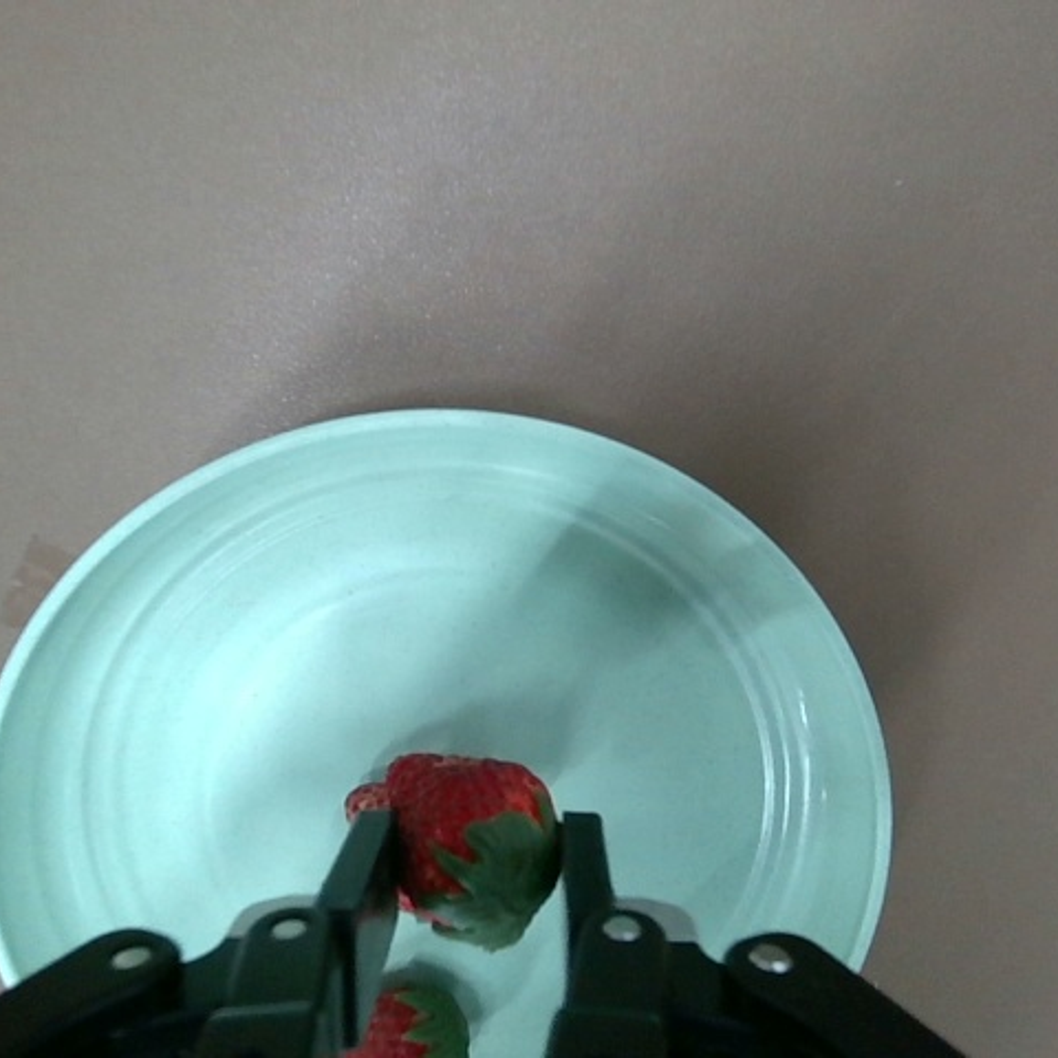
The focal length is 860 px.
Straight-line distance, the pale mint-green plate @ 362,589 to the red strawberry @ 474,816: 67mm.
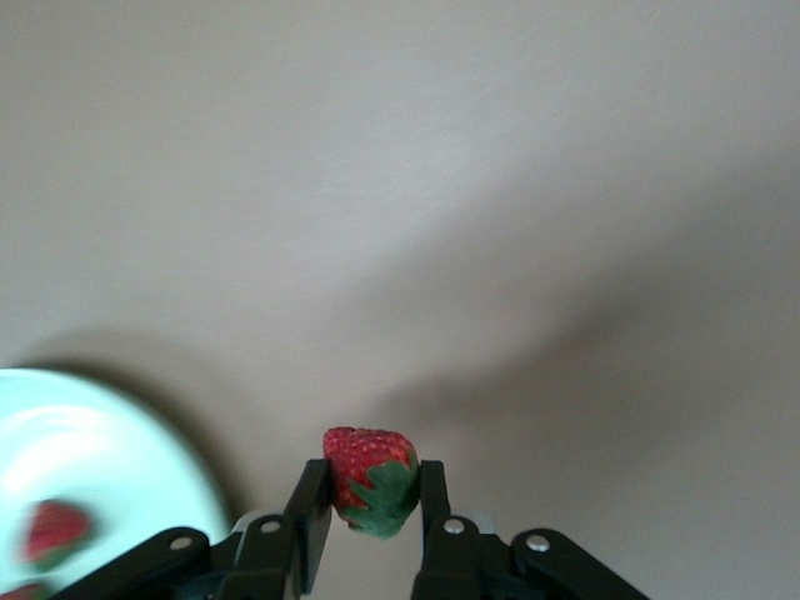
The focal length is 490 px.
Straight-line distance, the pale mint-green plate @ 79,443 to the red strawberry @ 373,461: 205mm.
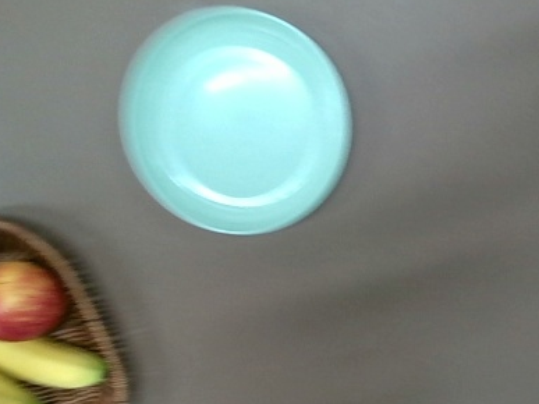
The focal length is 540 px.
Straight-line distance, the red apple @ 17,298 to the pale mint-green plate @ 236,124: 249mm.
